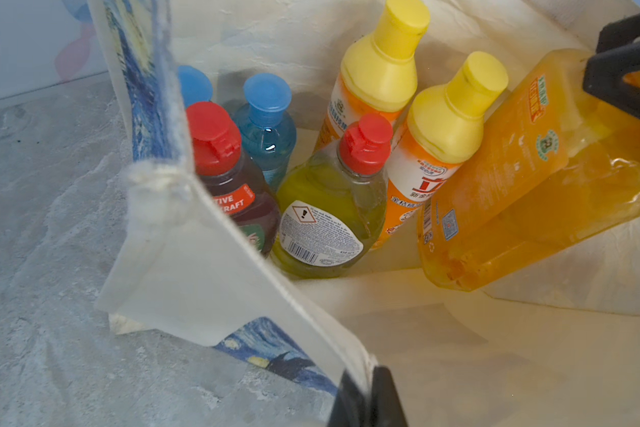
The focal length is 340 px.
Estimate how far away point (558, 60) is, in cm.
19.3
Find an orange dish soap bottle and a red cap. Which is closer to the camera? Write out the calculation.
Orange dish soap bottle: pixel (441, 132), depth ≈ 21.8 cm
Red cap: pixel (366, 142), depth ≈ 19.4 cm
Comparison: 19.4 < 21.8
Closer: red cap
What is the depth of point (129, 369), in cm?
27.2
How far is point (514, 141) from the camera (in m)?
0.213
